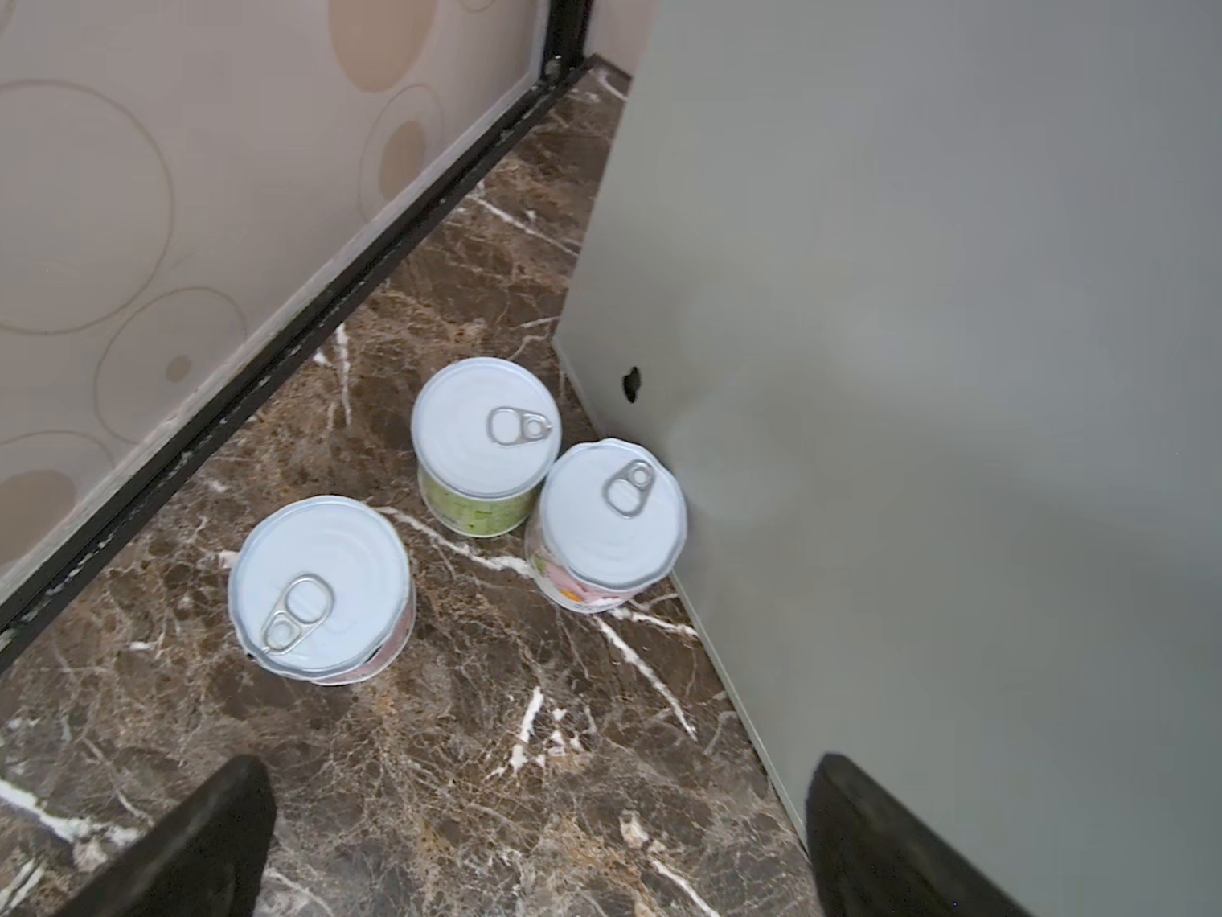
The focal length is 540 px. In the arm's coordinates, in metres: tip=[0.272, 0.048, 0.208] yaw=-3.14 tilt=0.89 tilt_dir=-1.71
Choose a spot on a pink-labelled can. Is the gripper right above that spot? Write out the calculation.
Pink-labelled can: pixel (321, 585)
Where the gripper would land: (464, 757)
Offset right in the image ≈ -0.069 m
Offset up in the image ≈ 0.066 m
Image right, in the arm's axes = (cos(yaw), sin(yaw)) = (cos(-3.14), sin(-3.14)) = (-1.000, -0.002)
Image up, in the arm's axes = (-sin(yaw), cos(yaw)) = (0.002, -1.000)
Move = offset right × image right + offset up × image up = -0.069 × (-1.000, -0.002) + 0.066 × (0.002, -1.000) = (0.069, -0.066) m
Goal = tip + move = (0.272, 0.048) + (0.069, -0.066) = (0.341, -0.018) m
Distance to move = √(0.069² + (-0.066)²) = 0.095 m
Lined up (within 0.02 m)? 0.095 ≥ 0.02, so no
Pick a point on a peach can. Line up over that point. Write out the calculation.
Peach can: pixel (610, 517)
Where the gripper would land: (464, 757)
Offset right in the image ≈ 0.064 m
Offset up in the image ≈ 0.103 m
Image right, in the arm's axes = (cos(yaw), sin(yaw)) = (cos(-3.14), sin(-3.14)) = (-1.000, -0.002)
Image up, in the arm's axes = (-sin(yaw), cos(yaw)) = (0.002, -1.000)
Move = offset right × image right + offset up × image up = 0.064 × (-1.000, -0.002) + 0.103 × (0.002, -1.000) = (-0.064, -0.103) m
Goal = tip + move = (0.272, 0.048) + (-0.064, -0.103) = (0.208, -0.055) m
Distance to move = √((-0.064)² + (-0.103)²) = 0.121 m
Lined up already (within 0.02 m)? 0.121 ≥ 0.02, so no
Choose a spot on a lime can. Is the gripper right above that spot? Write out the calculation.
Lime can: pixel (485, 431)
Where the gripper would land: (464, 757)
Offset right in the image ≈ 0.000 m
Offset up in the image ≈ 0.142 m
Image right, in the arm's axes = (cos(yaw), sin(yaw)) = (cos(-3.14), sin(-3.14)) = (-1.000, -0.002)
Image up, in the arm's axes = (-sin(yaw), cos(yaw)) = (0.002, -1.000)
Move = offset right × image right + offset up × image up = 0.000 × (-1.000, -0.002) + 0.142 × (0.002, -1.000) = (0.000, -0.142) m
Goal = tip + move = (0.272, 0.048) + (0.000, -0.142) = (0.272, -0.094) m
Distance to move = √(0.000² + (-0.142)²) = 0.142 m
Lined up (within 0.02 m)? 0.142 ≥ 0.02, so no
